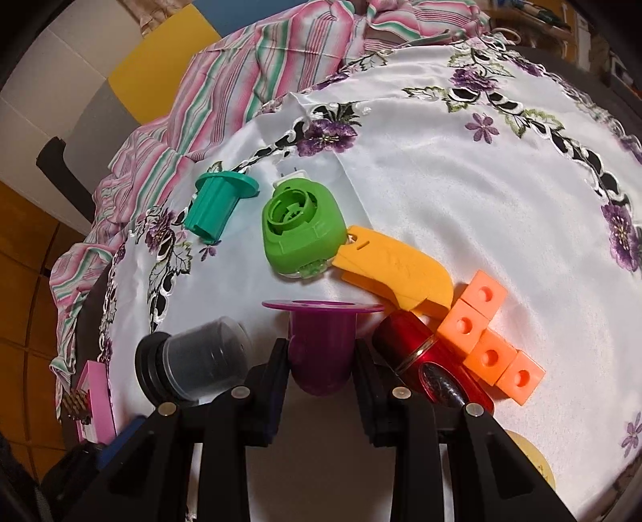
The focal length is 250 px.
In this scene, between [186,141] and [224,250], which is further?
[186,141]

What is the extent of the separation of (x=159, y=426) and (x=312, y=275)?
118 mm

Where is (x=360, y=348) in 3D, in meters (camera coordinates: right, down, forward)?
(0.019, 0.030, 0.107)

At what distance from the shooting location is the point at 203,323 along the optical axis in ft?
0.588

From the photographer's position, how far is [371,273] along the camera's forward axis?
0.399ft

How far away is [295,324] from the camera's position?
104 millimetres

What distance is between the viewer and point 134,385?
0.641 ft

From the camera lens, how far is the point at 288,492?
10.6 centimetres

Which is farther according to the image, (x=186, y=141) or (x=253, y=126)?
(x=186, y=141)

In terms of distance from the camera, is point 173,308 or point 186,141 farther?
point 186,141

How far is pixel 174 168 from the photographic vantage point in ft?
1.396

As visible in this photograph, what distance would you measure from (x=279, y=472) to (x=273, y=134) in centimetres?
31.1

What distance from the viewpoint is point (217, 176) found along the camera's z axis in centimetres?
19.3

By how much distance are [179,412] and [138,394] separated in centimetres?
20.7

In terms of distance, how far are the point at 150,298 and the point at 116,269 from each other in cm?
17.6

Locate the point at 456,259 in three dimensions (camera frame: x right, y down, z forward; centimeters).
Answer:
(7.9, -1.2, 12.6)

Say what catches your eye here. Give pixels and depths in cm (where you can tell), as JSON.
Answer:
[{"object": "orange cube chain", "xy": [488, 341]}, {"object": "canister", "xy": [197, 361], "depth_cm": 11.6}, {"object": "red cylinder", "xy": [429, 361], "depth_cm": 9.3}]

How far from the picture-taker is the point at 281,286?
0.545 ft
